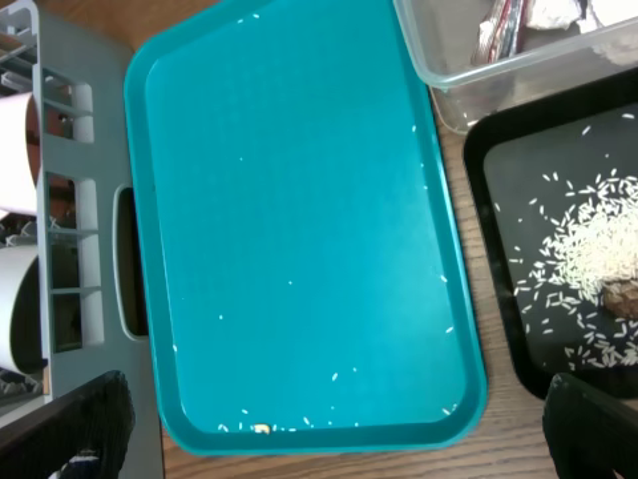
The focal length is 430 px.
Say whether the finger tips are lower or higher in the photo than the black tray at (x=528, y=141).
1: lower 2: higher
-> 1
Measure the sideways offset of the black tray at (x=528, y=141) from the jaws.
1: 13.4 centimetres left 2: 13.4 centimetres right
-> 2
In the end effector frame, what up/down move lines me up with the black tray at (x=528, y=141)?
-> 0.6 centimetres up
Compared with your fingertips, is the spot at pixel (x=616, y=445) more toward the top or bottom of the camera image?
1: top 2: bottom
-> 2
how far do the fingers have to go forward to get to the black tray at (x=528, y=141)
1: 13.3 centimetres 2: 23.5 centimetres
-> 2
